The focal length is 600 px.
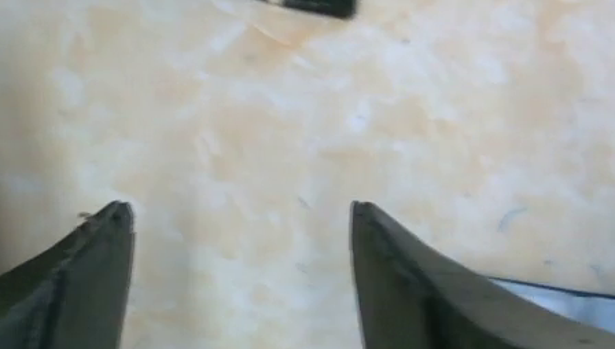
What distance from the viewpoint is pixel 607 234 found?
315 millimetres

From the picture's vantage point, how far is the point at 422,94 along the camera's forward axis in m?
0.33

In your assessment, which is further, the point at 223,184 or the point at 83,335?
the point at 223,184

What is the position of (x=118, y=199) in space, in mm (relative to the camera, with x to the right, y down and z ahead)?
(-93, 12, 283)

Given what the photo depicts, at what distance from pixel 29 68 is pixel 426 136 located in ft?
0.69

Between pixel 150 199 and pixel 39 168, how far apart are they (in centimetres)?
5.8

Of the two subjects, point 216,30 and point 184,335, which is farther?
point 216,30

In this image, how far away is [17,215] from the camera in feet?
0.89

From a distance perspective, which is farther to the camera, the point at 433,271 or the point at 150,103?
the point at 150,103

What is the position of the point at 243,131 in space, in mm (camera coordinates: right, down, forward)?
(-34, -22, 303)

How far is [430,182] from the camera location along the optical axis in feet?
1.02

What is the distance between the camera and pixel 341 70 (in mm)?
322

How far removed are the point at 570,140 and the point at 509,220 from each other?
0.06 meters

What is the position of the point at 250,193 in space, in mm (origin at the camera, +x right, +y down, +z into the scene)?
(-29, 9, 294)

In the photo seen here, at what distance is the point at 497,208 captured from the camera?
31.1 centimetres

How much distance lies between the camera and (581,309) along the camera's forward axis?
0.955 feet

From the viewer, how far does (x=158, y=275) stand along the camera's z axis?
27.5cm

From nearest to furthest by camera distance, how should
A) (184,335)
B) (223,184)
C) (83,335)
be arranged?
(83,335) < (184,335) < (223,184)

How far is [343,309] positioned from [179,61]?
152 millimetres

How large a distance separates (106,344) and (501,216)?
24.9 centimetres

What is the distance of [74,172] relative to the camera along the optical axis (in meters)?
0.28

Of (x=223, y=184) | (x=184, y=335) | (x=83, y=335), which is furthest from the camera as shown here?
(x=223, y=184)
